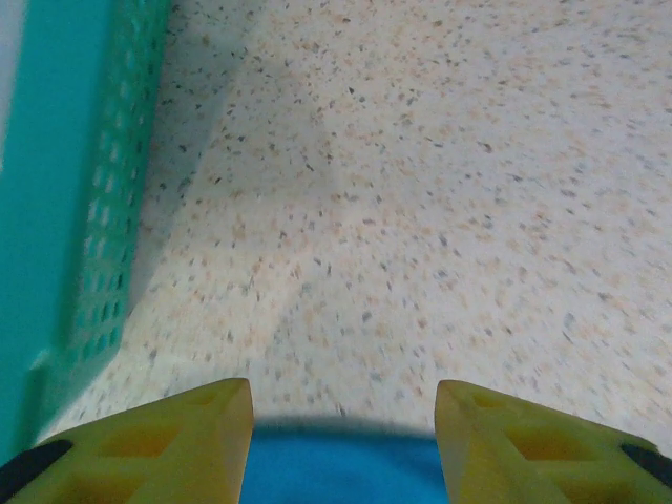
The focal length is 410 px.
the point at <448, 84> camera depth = 0.181m
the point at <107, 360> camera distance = 0.156m
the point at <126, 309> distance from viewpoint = 0.174m
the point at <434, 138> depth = 0.179m
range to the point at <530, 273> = 0.174m
